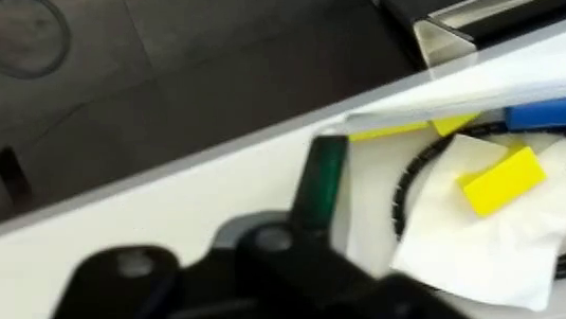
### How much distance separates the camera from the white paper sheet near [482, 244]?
approx. 602 millimeters

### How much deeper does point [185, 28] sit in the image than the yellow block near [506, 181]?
approx. 893 millimeters

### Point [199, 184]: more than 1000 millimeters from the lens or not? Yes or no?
no

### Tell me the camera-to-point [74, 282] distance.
approx. 112 millimeters

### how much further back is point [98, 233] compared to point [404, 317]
approx. 557 millimeters

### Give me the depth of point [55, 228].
approx. 651 millimeters

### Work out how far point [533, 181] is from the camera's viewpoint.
approx. 571 millimeters

